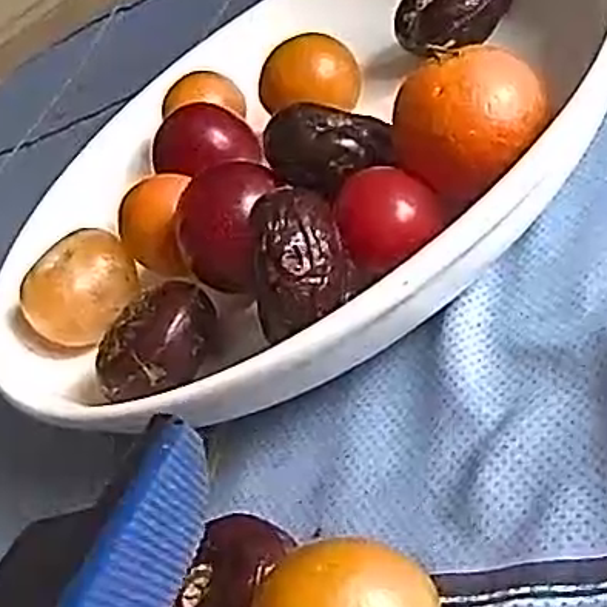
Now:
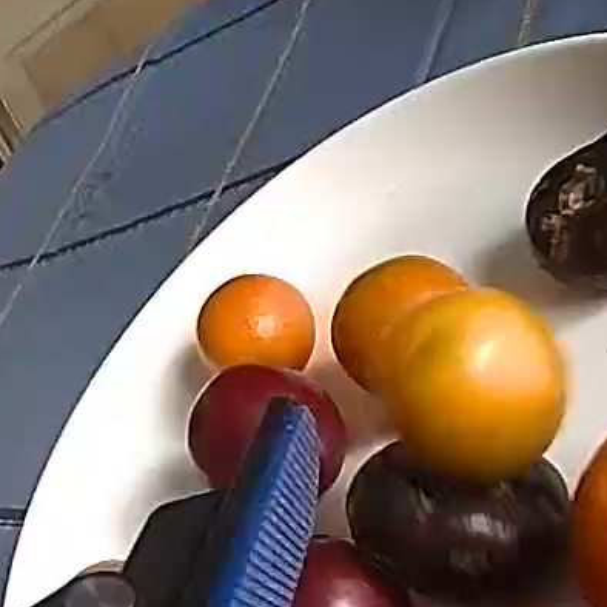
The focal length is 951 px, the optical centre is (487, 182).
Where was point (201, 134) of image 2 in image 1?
[164, 47]
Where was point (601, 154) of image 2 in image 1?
out of view
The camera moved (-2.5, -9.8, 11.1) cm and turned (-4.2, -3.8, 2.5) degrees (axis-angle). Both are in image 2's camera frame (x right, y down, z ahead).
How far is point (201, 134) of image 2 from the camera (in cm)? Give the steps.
Match in image 1: (164, 47)
Lens distortion: too large to triangulate
Depth by eye ≈ 48.3 cm
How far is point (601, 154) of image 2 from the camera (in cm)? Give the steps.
Match in image 1: out of view, so can't triangulate
Depth by eye ≈ 23.9 cm
